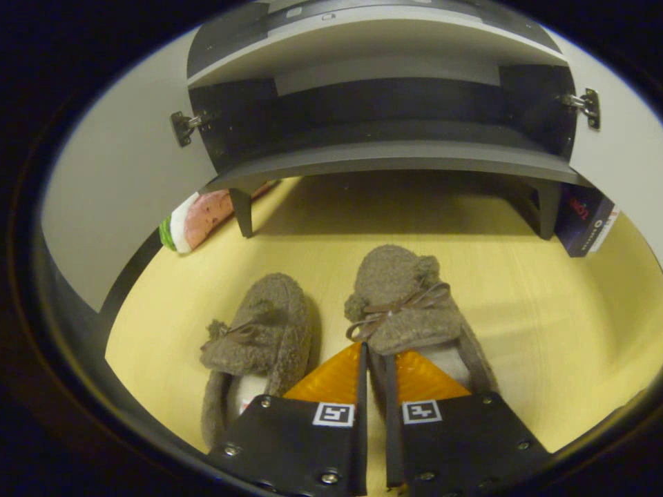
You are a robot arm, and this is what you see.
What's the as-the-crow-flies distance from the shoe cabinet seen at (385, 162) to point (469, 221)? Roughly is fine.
About 17 centimeters.

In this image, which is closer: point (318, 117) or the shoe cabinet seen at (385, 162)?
The shoe cabinet seen at (385, 162).

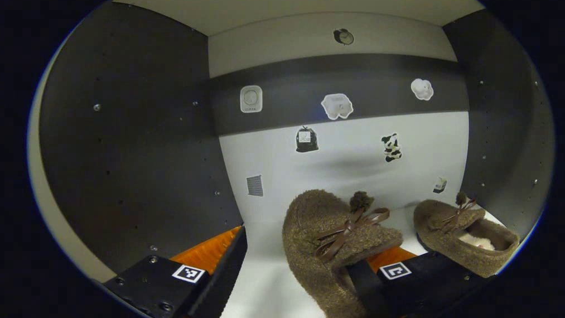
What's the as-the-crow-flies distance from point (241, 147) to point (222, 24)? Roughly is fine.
About 26 centimeters.

